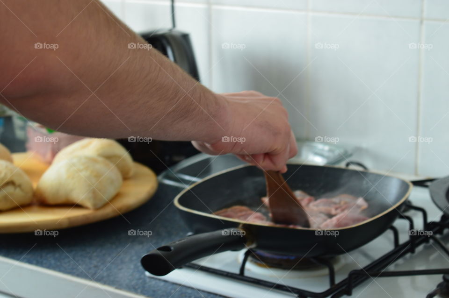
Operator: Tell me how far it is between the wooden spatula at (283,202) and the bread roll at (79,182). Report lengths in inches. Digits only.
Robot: 10.1
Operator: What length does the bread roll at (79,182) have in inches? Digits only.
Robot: 4.2
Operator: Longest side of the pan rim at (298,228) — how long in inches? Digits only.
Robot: 10.3
